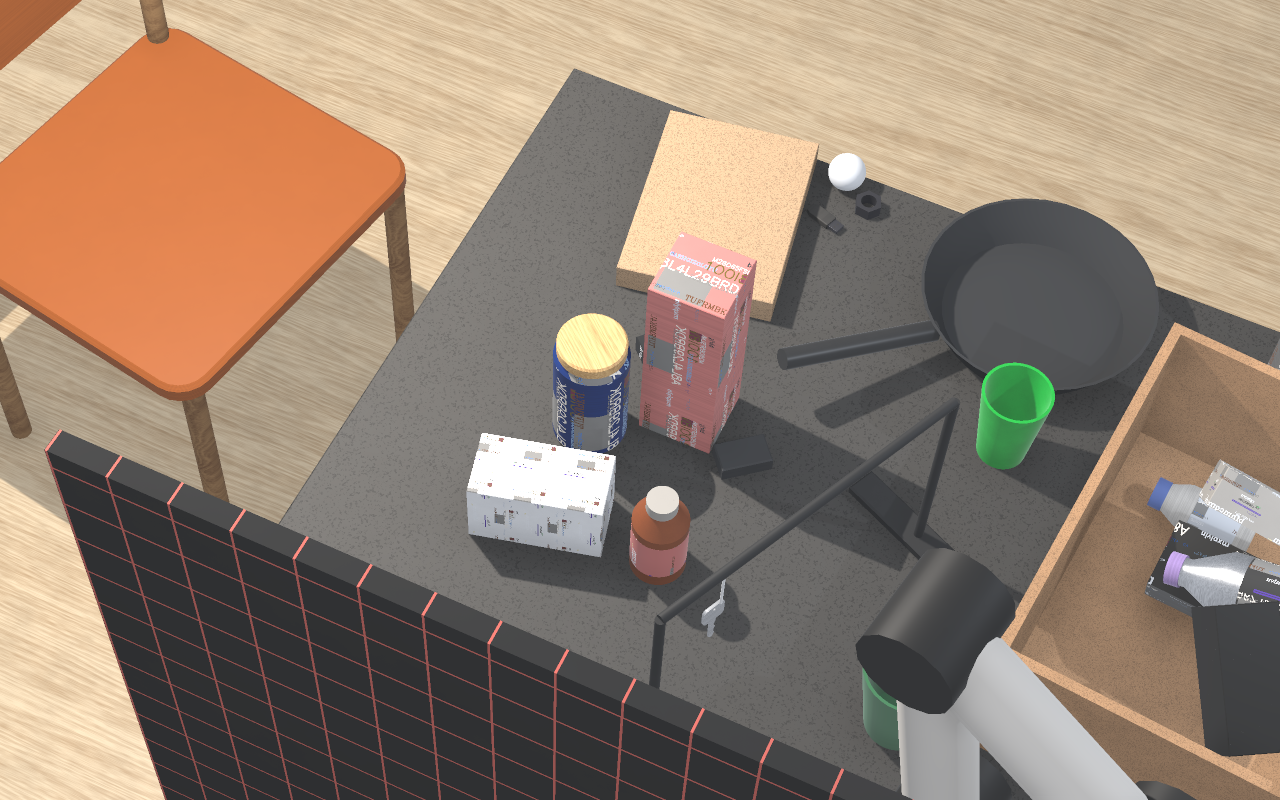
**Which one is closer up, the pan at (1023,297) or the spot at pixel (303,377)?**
pan at (1023,297)

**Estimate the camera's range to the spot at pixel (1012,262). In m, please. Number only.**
2.32

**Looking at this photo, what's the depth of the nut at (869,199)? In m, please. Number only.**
2.36

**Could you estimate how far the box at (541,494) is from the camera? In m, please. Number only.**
2.06

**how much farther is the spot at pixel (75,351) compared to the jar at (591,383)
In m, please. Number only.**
1.09

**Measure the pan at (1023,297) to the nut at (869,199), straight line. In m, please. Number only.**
0.20

